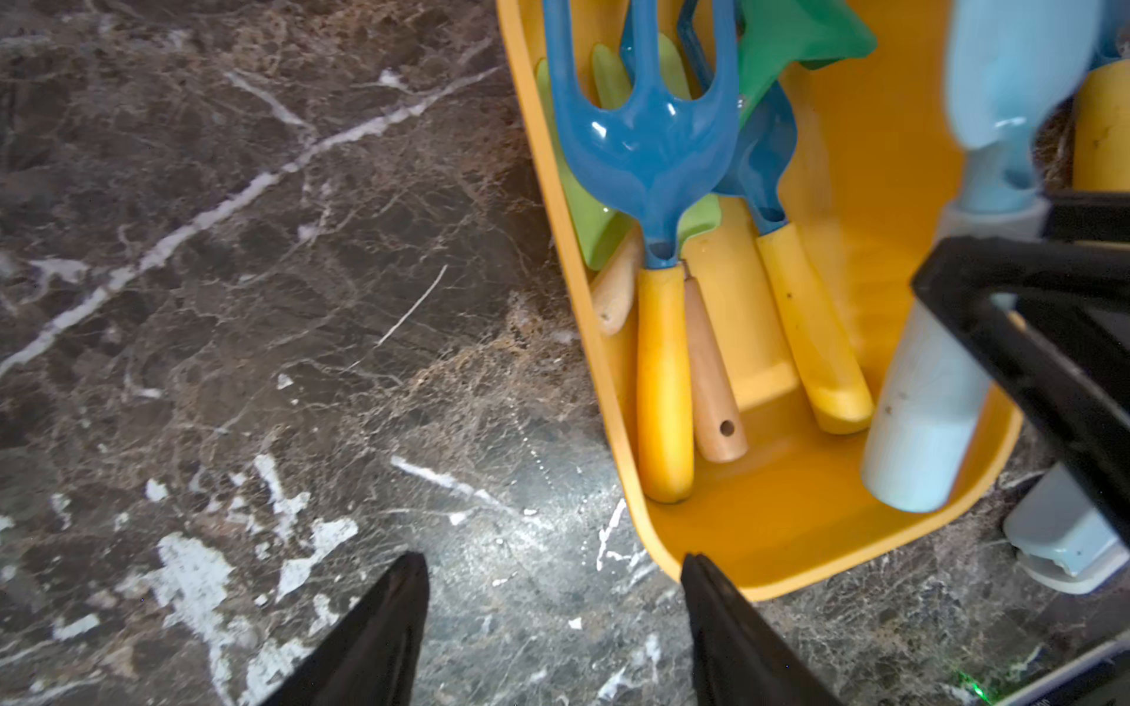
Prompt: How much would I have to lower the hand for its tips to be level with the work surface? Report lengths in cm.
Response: 10.1 cm.

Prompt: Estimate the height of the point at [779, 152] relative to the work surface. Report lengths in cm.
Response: 1.9 cm.

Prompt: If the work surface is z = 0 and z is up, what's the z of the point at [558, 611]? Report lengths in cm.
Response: 0.0 cm.

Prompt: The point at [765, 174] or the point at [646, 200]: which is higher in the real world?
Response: The point at [646, 200].

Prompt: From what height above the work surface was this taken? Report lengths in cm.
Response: 18.9 cm.

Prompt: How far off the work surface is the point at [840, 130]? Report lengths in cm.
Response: 1.8 cm.

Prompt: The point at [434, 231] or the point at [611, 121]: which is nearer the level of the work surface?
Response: The point at [434, 231].

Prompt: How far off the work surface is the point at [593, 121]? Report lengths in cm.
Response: 5.3 cm.

